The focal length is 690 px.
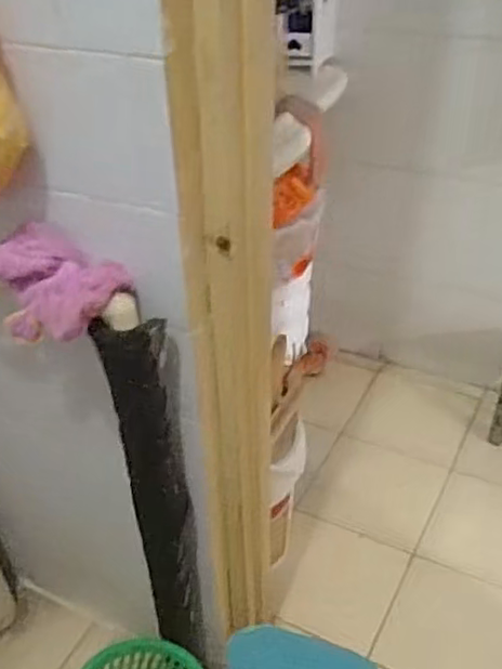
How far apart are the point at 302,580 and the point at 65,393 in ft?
2.255

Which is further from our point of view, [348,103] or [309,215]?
[348,103]

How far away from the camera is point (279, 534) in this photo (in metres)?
1.536

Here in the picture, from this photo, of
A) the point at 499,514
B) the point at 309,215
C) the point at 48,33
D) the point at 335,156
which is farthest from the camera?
the point at 335,156

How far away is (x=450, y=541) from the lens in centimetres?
164.7

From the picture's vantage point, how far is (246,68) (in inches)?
28.62

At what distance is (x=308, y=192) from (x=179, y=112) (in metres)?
0.804

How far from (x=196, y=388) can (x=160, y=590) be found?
1.410 ft

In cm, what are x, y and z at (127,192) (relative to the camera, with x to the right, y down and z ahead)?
(-13.6, -14.7, 77.2)

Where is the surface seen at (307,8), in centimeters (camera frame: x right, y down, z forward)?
(11.3, -67.8, 163.4)

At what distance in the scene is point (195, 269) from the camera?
0.807 m

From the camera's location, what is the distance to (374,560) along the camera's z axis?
1615 mm

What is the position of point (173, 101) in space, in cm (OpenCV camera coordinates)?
(-7.5, -21.1, 69.0)

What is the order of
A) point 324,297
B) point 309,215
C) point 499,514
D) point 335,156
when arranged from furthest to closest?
1. point 324,297
2. point 335,156
3. point 499,514
4. point 309,215

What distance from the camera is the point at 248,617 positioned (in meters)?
1.231

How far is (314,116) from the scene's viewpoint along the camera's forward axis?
1580 mm

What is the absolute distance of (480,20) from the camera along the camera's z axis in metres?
1.659

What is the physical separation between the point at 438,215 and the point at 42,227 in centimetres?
134.2

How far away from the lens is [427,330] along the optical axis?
6.892ft

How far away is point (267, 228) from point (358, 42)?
3.553 ft

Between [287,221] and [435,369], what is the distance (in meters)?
0.876

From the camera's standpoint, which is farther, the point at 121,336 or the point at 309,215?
the point at 309,215
